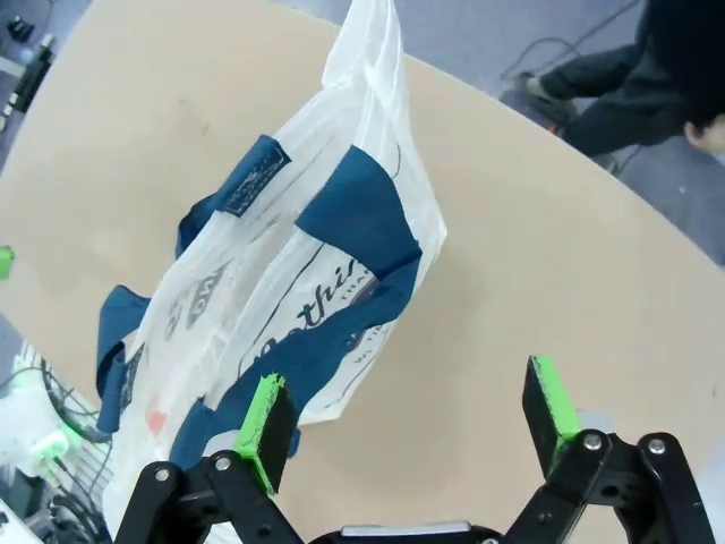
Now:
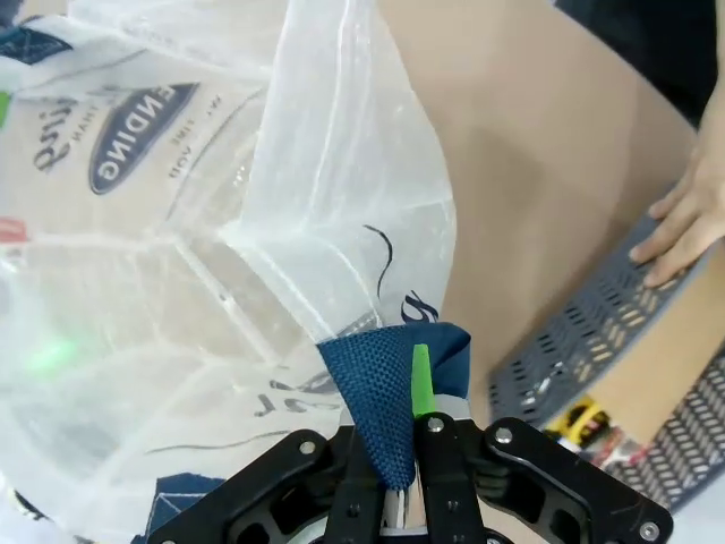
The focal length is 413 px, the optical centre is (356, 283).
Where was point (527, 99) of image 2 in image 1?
[491, 198]
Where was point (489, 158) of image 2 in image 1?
[463, 250]
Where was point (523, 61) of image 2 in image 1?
[487, 166]
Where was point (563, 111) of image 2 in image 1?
[522, 205]
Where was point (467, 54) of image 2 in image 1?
[440, 164]
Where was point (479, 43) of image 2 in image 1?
[450, 154]
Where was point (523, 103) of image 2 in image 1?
[489, 202]
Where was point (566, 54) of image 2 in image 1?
[522, 156]
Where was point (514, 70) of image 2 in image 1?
[480, 175]
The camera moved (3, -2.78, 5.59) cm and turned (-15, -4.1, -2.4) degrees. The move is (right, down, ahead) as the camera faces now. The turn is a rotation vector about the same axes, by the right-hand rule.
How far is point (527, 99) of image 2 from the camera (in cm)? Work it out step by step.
Same point in image 1: (491, 198)
Lens distortion: too large to triangulate
Depth ≈ 31.7 cm
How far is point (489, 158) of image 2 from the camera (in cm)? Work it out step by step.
Same point in image 1: (463, 250)
Lens distortion: too large to triangulate
Depth ≈ 33.7 cm
